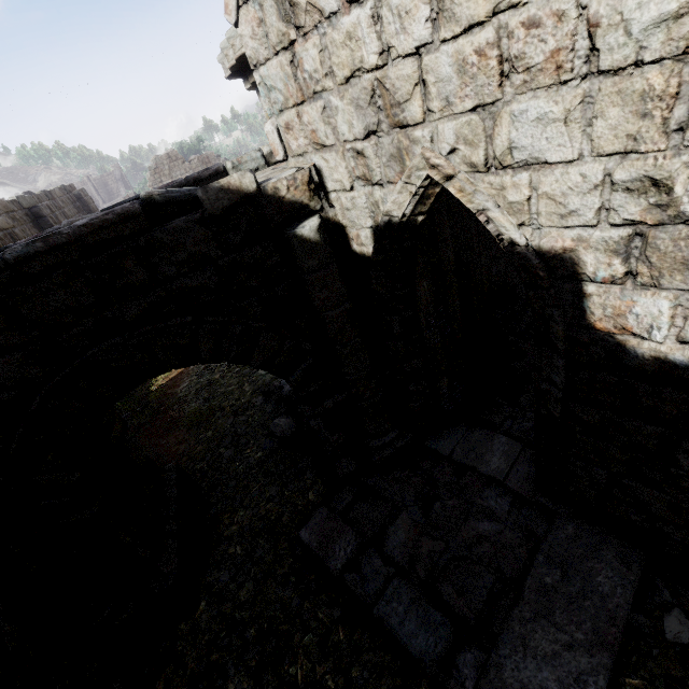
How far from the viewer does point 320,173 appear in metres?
3.70

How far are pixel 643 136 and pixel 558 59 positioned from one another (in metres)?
0.63

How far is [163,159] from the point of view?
20547mm

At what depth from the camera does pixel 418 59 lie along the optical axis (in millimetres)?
2398

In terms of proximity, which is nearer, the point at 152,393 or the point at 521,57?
the point at 521,57

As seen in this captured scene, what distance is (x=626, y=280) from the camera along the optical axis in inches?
91.6

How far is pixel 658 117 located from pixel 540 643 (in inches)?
171

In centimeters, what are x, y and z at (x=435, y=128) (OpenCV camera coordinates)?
(68, -163, 259)

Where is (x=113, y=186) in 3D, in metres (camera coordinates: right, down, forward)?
(-40.83, -27.88, 60.91)

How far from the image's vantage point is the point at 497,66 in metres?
2.12

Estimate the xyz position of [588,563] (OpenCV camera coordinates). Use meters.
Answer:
(2.61, 2.35, 3.69)

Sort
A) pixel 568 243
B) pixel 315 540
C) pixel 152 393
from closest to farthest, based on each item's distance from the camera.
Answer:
pixel 568 243, pixel 315 540, pixel 152 393

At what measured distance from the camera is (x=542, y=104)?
2082 mm

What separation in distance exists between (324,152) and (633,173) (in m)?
2.58

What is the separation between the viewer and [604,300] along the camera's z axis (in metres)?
2.49

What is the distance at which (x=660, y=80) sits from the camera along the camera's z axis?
5.61 feet

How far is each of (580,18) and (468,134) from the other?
2.56 ft

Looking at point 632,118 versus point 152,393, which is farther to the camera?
point 152,393

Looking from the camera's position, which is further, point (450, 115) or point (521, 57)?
point (450, 115)

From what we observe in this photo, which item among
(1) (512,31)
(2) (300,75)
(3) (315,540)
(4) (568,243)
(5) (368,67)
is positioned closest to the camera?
(1) (512,31)

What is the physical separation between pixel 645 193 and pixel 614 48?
77cm

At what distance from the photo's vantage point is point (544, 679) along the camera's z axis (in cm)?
314

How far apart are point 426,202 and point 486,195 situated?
2.27ft
